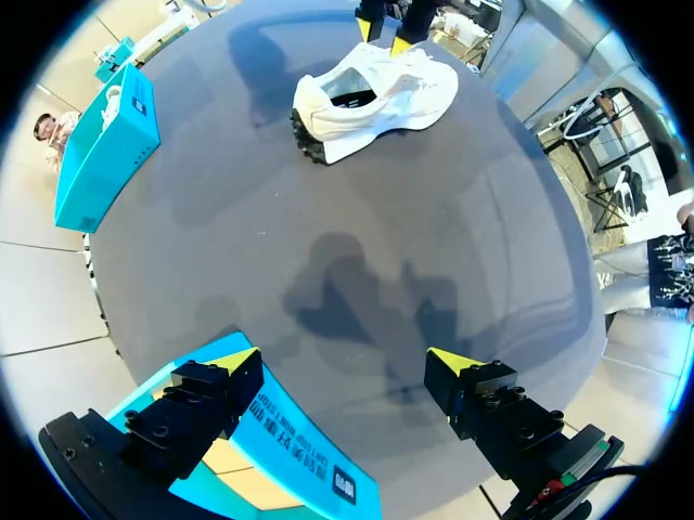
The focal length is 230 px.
(1) Camera distance of the spot at pixel (315, 308) in millimetres? No need to be exact.
Solution: 285
(2) Is it more than 200 mm from the camera to the spot at pixel (447, 233)? Reply YES or NO.
Solution: YES
(3) How far is the spot at pixel (197, 231) from where the picture was taken in millimetres? No need to be exact.
Solution: 292
